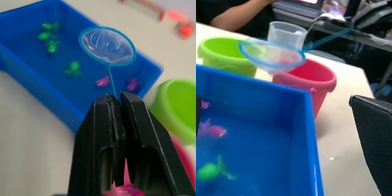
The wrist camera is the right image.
Operator: Who is nearer to the camera, the cup located at <286, 34> or the surface at <299, 92>?
Robot: the surface at <299, 92>
Operator: How far is it from the cup located at <286, 34> over to the surface at <296, 33>?
Robot: roughly 1.0in
Operator: How far off is the surface at <200, 181> from whoever took this picture?
Robot: roughly 9.6in
